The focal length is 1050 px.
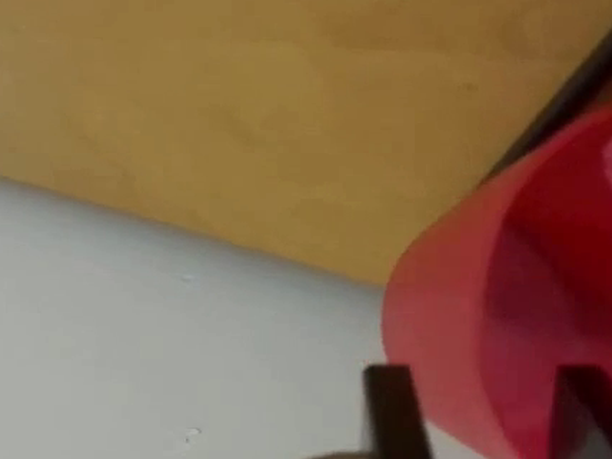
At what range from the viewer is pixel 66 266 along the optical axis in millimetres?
507

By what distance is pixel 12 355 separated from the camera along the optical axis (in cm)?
47.1

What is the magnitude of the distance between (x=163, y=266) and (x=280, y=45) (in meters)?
0.187

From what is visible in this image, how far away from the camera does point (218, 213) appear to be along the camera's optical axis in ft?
1.354

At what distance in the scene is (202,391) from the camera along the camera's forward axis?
39.0cm

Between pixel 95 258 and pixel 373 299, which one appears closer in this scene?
pixel 373 299

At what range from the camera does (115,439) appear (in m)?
0.395

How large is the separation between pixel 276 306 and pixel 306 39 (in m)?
0.143

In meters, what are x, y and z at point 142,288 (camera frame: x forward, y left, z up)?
(0.460, 0.072, -0.026)

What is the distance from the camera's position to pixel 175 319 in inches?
16.95

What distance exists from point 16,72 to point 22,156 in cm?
8.4

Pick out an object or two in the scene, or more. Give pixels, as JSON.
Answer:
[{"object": "cup", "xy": [456, 341]}]

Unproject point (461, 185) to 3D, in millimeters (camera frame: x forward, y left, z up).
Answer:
(287, -42, 12)

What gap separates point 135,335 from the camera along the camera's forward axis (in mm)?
437

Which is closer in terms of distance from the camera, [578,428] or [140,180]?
[578,428]

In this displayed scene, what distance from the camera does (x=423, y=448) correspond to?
13.6cm

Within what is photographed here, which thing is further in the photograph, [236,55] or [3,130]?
[3,130]

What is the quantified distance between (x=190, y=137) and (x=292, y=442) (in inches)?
4.56
